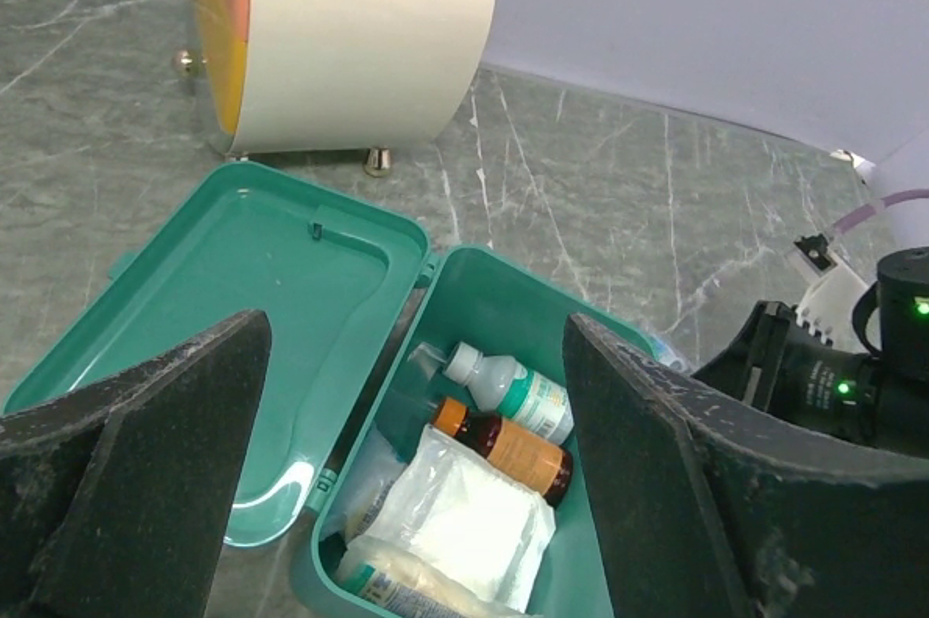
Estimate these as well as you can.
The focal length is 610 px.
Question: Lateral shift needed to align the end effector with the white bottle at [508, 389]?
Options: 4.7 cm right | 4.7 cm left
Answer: 4.7 cm right

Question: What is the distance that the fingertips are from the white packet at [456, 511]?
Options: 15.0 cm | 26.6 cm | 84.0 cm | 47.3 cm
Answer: 26.6 cm

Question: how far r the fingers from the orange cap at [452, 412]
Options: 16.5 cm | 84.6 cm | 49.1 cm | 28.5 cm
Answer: 28.5 cm

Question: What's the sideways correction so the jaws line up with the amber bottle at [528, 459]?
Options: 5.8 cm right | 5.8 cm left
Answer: 5.8 cm right

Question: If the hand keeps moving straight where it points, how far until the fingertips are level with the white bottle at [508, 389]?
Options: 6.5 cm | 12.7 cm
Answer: 12.7 cm

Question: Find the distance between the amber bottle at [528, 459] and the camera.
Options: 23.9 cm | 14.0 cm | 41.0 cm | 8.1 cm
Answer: 41.0 cm

